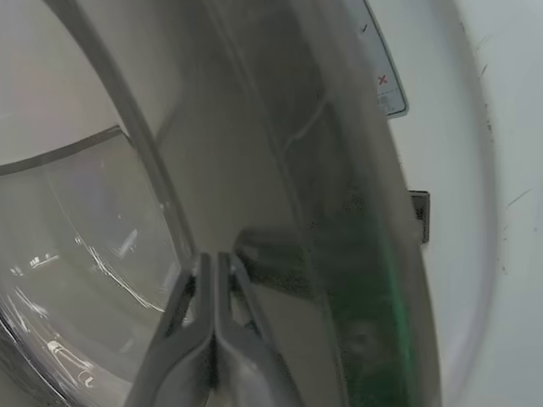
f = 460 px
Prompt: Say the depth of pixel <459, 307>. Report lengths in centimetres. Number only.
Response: 21.9

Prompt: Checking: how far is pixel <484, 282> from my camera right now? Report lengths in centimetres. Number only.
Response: 21.0

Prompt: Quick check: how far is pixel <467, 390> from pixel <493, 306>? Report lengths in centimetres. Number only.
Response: 4.4

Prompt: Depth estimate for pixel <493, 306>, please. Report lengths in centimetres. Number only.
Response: 21.1

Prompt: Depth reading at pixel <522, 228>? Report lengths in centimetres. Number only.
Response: 19.1

